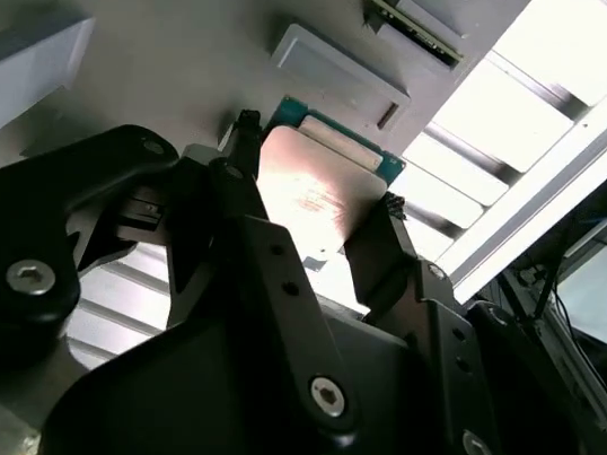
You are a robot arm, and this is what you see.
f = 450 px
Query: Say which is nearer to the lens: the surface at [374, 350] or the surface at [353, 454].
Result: the surface at [353, 454]
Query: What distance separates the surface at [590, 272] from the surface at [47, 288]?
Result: 1373 millimeters
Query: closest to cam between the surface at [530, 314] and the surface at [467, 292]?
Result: the surface at [467, 292]
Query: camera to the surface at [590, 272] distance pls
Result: 1191 millimeters
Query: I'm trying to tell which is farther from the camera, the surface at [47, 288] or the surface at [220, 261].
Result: the surface at [220, 261]
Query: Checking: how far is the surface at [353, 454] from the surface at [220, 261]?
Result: 41 millimeters
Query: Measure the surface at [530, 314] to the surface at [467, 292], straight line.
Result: 864 millimeters
